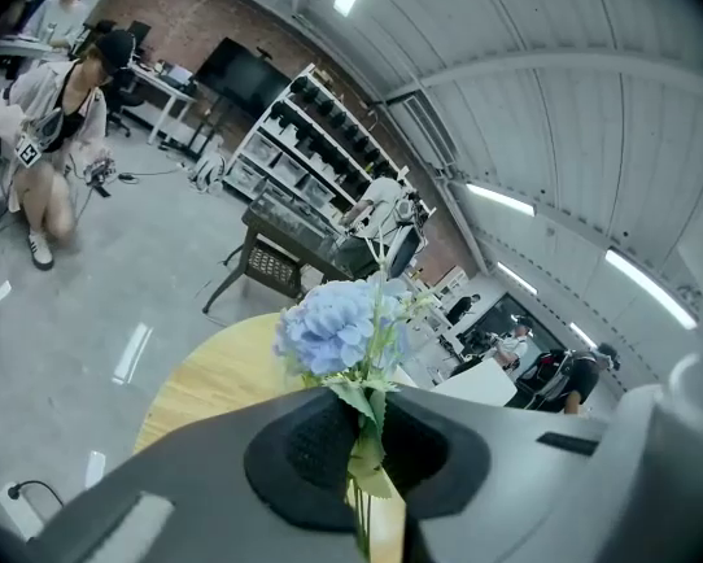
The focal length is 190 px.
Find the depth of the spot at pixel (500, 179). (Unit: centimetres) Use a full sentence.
The distance between the lens and the spot at pixel (500, 179) is 241.1 centimetres.

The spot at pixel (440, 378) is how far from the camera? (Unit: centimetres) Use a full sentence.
From where the picture was taken, the spot at pixel (440, 378) is about 287.8 centimetres away.

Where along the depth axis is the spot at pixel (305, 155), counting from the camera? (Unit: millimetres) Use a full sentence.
The spot at pixel (305, 155) appears at a camera distance of 2393 millimetres.

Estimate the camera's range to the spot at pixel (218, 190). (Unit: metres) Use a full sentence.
The spot at pixel (218, 190) has a depth from the camera of 2.025 metres.

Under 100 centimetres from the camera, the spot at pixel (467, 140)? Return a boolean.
false

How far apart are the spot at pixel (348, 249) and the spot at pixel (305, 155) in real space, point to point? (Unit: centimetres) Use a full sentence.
As the crow flies, the spot at pixel (348, 249) to the spot at pixel (305, 155) is 178.4 centimetres.

